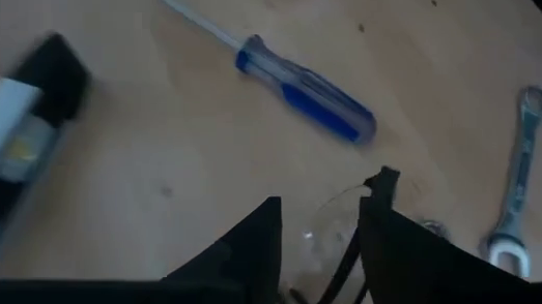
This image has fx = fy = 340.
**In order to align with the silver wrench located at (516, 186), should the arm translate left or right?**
right

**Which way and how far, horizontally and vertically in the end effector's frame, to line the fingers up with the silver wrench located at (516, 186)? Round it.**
right: 14 cm, down: 4 cm

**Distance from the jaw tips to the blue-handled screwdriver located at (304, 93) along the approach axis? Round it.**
11 cm

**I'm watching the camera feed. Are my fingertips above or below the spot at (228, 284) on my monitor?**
above

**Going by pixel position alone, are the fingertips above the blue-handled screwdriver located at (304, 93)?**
no

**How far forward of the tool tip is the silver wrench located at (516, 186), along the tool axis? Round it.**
10 cm

